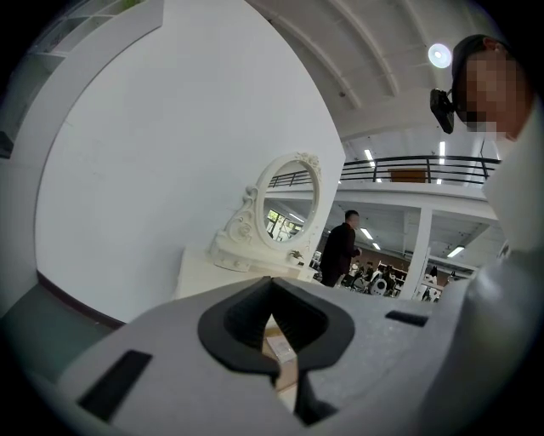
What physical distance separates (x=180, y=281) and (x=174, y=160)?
0.51 metres

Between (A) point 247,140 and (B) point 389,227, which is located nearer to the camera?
(A) point 247,140

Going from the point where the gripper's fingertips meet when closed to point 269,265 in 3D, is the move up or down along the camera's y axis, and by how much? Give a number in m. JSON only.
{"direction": "down", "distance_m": 0.263}

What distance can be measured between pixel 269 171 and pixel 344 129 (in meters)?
4.77

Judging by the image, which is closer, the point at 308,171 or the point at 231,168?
the point at 231,168

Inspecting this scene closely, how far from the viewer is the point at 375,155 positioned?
161.98 inches

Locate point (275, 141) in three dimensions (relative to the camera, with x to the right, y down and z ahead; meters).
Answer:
(0.029, -0.454, 0.737)

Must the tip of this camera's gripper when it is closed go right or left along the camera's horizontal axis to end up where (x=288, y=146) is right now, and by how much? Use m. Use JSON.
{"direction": "right", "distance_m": 0.108}

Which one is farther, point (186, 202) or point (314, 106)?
point (314, 106)

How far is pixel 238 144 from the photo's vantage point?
62.1cm

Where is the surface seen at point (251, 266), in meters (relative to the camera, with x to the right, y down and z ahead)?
(-0.109, 0.283, 0.662)

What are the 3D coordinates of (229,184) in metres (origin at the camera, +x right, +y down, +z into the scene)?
(-0.214, -0.155, 0.635)

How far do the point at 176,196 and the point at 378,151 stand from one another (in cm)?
624.5

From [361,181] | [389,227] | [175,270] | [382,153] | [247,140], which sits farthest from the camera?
[382,153]

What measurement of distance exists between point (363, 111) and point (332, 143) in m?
4.25

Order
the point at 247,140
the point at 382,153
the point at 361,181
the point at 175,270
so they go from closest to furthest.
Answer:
the point at 175,270 < the point at 247,140 < the point at 361,181 < the point at 382,153

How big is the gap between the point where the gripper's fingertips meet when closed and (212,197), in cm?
59.0

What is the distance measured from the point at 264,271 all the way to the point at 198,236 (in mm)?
422

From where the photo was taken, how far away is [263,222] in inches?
28.48

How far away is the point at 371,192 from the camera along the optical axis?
240.1cm

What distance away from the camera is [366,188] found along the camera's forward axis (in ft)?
8.04

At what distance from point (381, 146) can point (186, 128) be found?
598.6 cm

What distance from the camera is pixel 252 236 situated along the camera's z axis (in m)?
0.70

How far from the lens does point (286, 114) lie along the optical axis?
2.436ft

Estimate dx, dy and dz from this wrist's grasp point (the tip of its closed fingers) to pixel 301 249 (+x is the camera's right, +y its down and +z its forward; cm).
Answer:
(21.7, 21.4, 81.0)

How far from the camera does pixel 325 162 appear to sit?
40.27 inches

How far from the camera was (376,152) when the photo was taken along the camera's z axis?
3.96 metres
